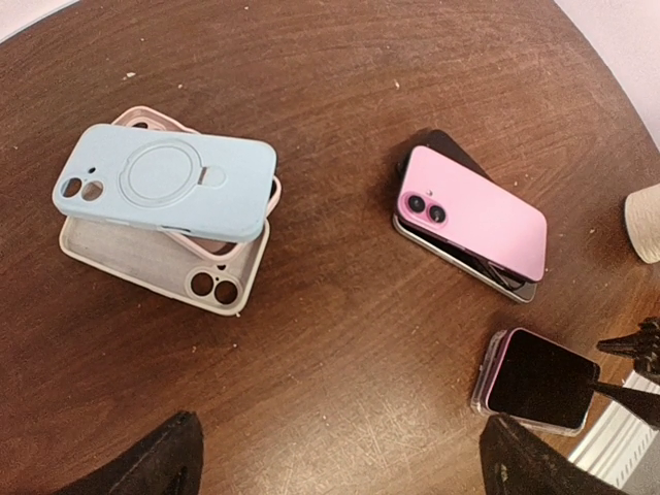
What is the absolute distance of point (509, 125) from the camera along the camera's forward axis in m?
0.33

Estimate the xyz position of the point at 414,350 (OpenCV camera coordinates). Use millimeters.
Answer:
(56, 69, 251)

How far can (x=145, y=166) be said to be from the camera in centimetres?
19.9

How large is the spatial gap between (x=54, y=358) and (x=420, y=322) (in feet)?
0.92

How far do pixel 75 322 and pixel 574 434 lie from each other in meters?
0.45

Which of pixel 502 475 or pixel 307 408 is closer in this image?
pixel 502 475

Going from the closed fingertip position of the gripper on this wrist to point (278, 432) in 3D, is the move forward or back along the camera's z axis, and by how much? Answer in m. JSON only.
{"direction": "forward", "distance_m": 0.123}

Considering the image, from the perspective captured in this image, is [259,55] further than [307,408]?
Yes

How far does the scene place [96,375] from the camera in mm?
194

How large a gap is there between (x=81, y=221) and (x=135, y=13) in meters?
0.24

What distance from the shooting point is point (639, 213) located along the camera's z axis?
12.78 inches

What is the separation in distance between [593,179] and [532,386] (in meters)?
0.28

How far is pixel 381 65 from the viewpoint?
0.30 m

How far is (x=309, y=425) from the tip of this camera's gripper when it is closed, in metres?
0.15

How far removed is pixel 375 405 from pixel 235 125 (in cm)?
24.1

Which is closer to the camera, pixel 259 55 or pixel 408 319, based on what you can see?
pixel 408 319

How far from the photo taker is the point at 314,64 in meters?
0.29

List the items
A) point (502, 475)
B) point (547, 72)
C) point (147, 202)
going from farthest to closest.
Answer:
point (547, 72) > point (147, 202) > point (502, 475)

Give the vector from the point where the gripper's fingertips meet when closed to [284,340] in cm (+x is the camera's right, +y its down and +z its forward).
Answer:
(-3.9, 0.4, 13.8)

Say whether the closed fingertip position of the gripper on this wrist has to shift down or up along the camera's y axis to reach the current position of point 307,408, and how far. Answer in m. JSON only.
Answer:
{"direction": "down", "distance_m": 0.051}

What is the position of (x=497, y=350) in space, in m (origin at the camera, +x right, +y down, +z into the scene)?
(0.126, 0.073, 0.251)

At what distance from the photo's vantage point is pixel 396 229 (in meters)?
0.27

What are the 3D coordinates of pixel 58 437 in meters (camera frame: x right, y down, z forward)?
(-0.208, 0.133, 0.175)

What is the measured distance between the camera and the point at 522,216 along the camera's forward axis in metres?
0.27

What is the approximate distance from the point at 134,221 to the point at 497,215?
26.7 cm

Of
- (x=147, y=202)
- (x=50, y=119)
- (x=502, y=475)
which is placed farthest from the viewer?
(x=50, y=119)

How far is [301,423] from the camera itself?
0.726ft
